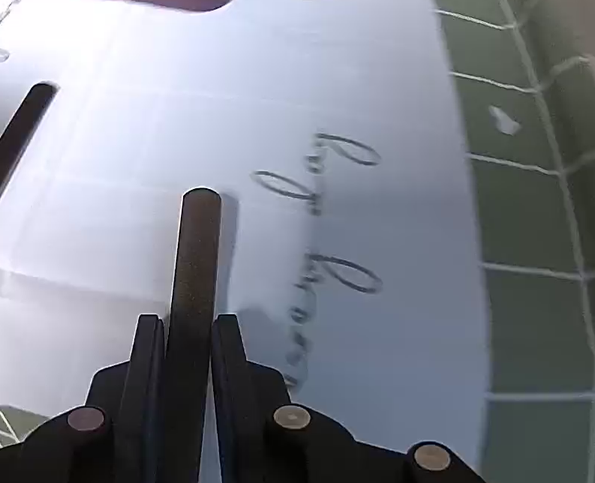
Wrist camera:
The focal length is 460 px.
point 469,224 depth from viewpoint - 0.17 m
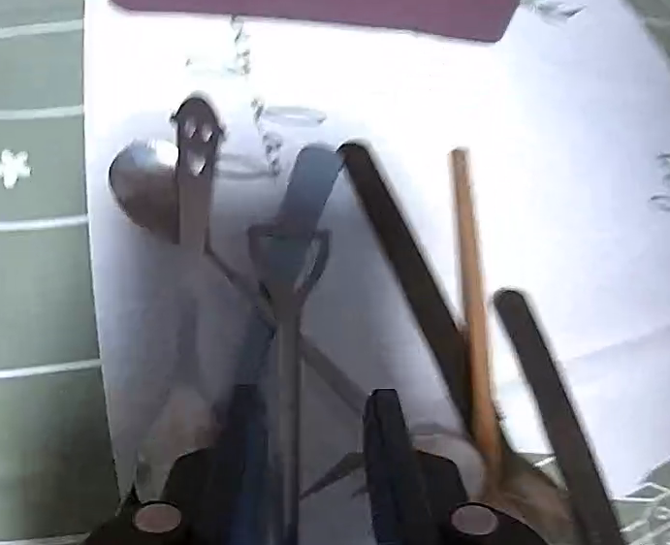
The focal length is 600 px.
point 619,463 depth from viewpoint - 0.16 m
